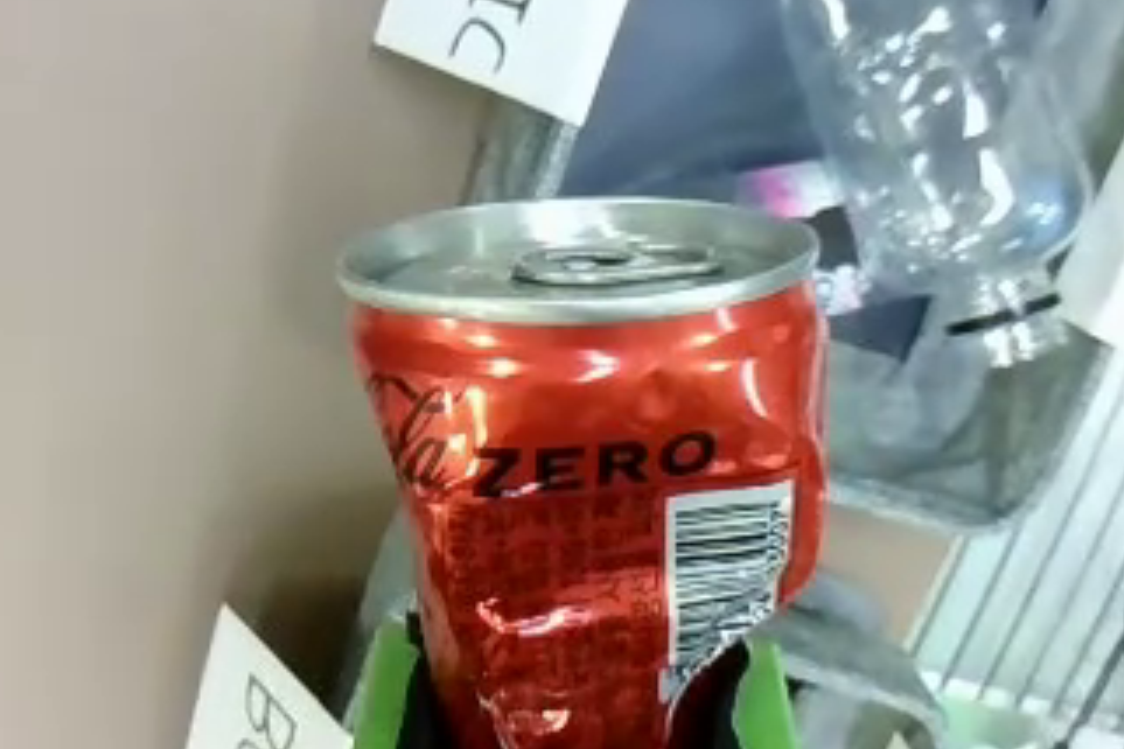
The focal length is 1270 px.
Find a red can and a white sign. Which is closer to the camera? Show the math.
Red can: pixel (593, 372), depth ≈ 11.9 cm
White sign: pixel (257, 722), depth ≈ 43.8 cm
Depths: 11.9 < 43.8
Closer to the camera: red can
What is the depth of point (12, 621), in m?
0.467
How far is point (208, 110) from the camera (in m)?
0.441
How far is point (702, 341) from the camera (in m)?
0.119
